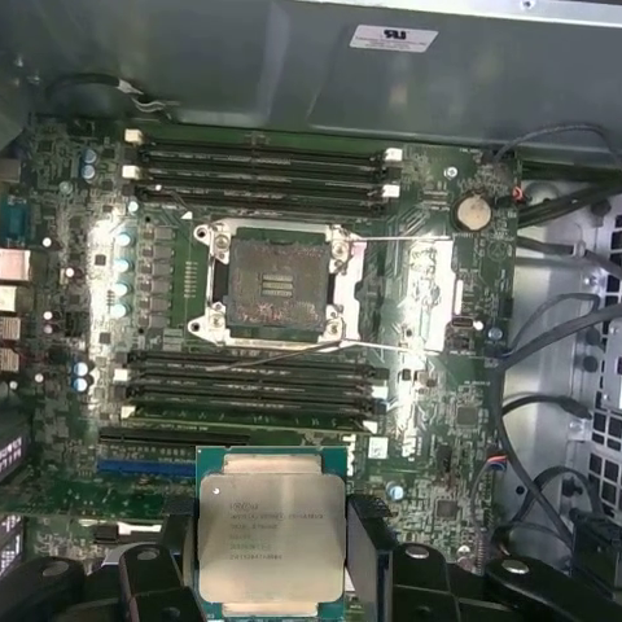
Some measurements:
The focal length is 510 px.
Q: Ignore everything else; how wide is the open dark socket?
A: The real-world width of the open dark socket is close to 87 millimetres.
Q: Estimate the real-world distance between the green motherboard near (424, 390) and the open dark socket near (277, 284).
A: From the green motherboard to the open dark socket it is 111 millimetres.
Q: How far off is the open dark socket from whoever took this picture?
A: The open dark socket appears at a camera distance of 306 millimetres.
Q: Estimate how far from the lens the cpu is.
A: The estimated depth of the cpu from the camera is 145 millimetres.
